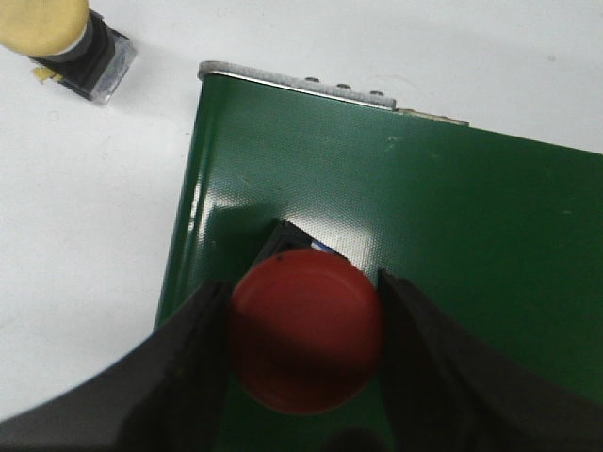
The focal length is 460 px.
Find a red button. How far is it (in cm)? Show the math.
Pixel: (303, 342)
Opposite edges: (257, 399), (351, 263)
Size in the image = √((351 − 257)² + (399 − 263)²) = 165 px
True size ≈ 4.0 cm
Distance = focal length × true size / size in the image = 460 × 4.0 / 165 = 11.2 cm
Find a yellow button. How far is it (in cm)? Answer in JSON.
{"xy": [66, 42], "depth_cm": 18.0}
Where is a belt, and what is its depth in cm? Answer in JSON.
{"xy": [424, 245], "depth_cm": 19.1}
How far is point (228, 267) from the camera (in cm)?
18.2
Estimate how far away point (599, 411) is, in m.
0.065
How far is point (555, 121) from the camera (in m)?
0.275
